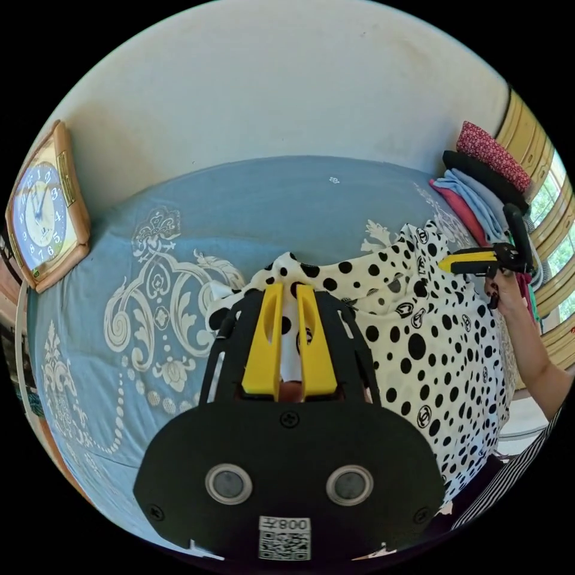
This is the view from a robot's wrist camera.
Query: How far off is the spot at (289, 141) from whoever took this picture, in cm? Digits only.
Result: 33.5
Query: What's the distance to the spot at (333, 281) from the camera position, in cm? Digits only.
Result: 22.5
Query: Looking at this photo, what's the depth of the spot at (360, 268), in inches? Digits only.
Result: 9.3
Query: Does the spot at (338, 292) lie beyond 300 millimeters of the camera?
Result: No
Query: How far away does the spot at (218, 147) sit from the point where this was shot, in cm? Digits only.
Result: 29.1
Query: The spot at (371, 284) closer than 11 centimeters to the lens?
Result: No
